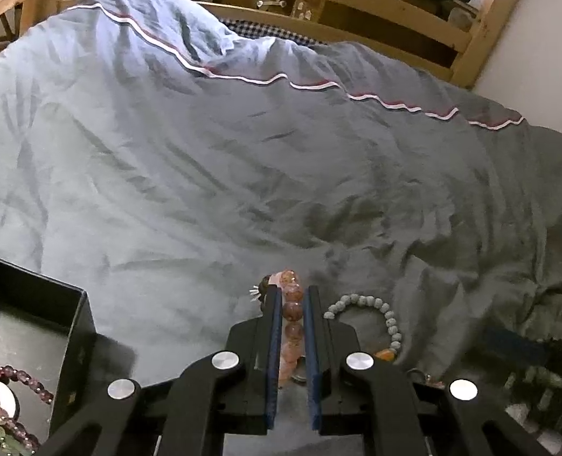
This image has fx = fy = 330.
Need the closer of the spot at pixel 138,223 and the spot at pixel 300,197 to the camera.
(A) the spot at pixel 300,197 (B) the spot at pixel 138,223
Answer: B
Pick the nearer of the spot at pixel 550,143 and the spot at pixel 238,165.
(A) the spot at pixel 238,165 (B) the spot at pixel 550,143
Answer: A
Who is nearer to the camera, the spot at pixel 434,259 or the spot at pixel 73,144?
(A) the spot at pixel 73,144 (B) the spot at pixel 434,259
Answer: A
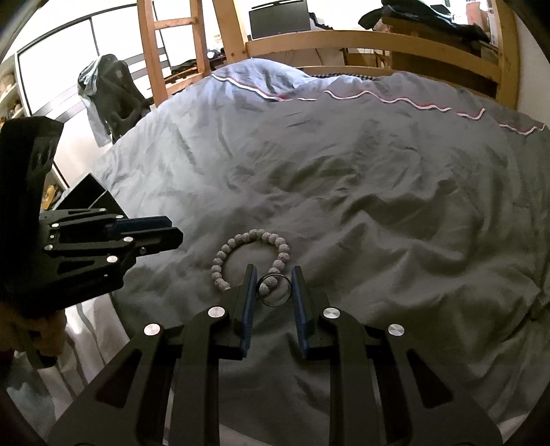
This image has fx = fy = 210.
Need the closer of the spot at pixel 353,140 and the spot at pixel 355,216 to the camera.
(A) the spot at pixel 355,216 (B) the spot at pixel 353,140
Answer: A
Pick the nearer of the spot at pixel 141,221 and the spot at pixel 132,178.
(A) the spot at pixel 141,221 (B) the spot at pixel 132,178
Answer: A
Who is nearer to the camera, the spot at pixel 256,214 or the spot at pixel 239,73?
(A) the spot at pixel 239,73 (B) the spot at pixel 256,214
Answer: B
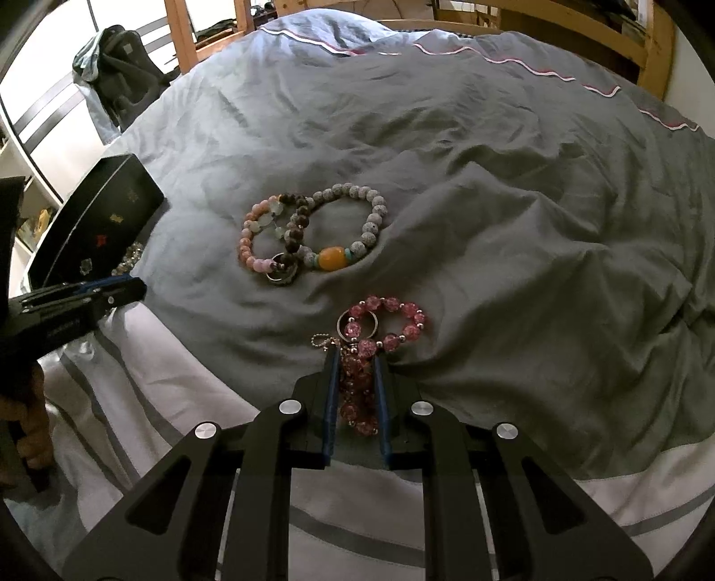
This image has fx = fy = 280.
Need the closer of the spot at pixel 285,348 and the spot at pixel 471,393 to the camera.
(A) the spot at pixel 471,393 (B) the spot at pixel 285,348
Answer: A
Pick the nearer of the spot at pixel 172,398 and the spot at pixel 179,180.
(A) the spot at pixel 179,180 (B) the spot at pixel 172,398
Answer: B
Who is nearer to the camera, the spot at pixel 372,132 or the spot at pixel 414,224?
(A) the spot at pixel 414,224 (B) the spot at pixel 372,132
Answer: A
